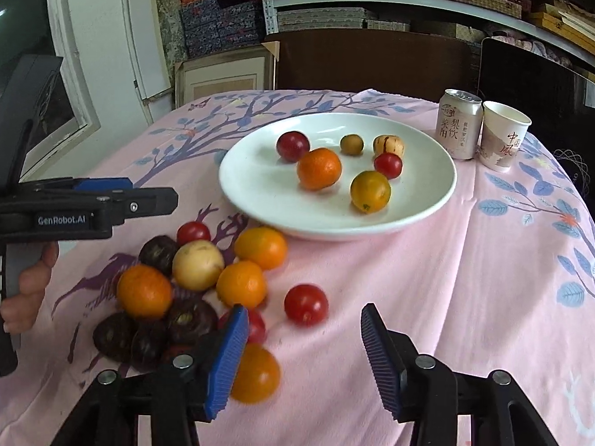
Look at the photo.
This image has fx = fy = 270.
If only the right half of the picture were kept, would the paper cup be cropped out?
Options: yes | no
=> no
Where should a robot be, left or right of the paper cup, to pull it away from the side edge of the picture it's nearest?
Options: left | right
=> left
